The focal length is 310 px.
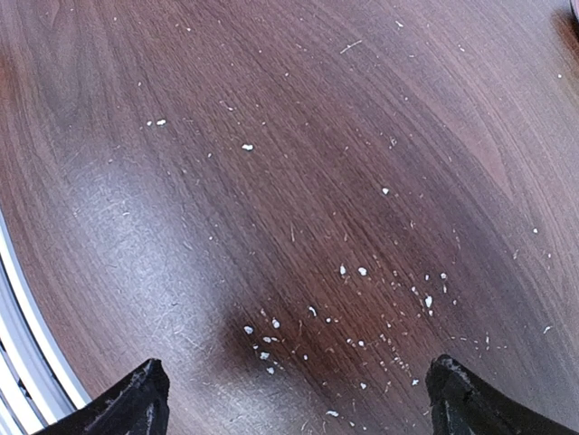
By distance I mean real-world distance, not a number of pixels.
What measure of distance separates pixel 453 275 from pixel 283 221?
9.4 centimetres

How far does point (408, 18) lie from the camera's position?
169 mm

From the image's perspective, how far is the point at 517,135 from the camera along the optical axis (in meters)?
0.161

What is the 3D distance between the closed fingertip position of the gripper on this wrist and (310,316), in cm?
4.8

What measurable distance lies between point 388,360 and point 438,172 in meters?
0.102

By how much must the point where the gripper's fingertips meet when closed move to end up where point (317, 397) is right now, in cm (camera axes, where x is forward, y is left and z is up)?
(4.1, -1.0, -3.5)

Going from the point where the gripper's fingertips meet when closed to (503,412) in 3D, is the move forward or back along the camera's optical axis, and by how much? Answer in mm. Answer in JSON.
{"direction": "back", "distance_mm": 40}

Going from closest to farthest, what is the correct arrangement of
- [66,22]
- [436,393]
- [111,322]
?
[436,393]
[111,322]
[66,22]

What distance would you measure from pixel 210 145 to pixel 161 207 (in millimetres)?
40

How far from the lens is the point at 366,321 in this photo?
0.140 m

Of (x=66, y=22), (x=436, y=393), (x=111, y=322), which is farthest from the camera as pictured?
(x=66, y=22)

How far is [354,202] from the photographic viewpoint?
5.84 inches

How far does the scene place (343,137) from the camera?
0.501ft

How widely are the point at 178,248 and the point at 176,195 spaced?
26mm

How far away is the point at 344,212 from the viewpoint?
14.7cm

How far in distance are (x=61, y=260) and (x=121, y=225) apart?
46 mm

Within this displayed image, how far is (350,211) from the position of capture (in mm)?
148

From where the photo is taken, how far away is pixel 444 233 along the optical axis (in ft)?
0.488

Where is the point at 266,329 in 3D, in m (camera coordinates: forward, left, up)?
(0.137, 0.013, -0.053)

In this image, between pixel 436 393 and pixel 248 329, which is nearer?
pixel 436 393

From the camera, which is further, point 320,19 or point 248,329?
point 320,19

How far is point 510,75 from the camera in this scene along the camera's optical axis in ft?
0.554

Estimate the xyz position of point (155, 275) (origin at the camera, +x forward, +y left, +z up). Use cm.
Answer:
(13.8, 6.8, -2.9)

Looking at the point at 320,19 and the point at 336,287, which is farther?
the point at 320,19

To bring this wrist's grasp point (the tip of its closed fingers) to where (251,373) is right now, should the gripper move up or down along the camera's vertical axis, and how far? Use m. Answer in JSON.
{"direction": "down", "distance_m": 0.021}

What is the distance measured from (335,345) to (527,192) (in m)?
0.151

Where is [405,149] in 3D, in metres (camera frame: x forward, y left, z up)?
(0.154, -0.060, 0.035)
